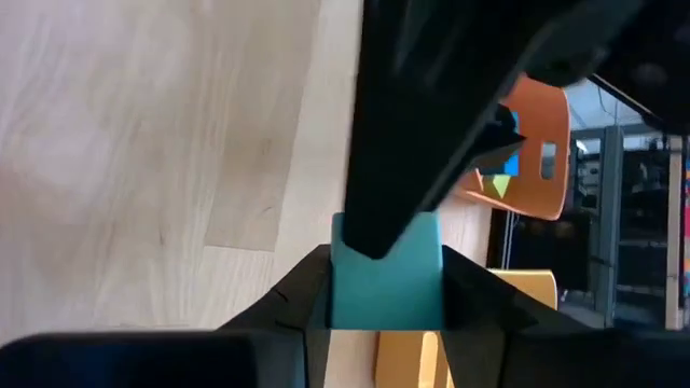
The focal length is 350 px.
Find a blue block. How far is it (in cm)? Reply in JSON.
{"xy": [386, 294], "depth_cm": 8.7}
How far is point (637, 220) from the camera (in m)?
2.139
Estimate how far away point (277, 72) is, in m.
0.234
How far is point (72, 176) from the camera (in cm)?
16.2
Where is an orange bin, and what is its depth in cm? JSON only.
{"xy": [533, 198], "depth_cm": 40.1}
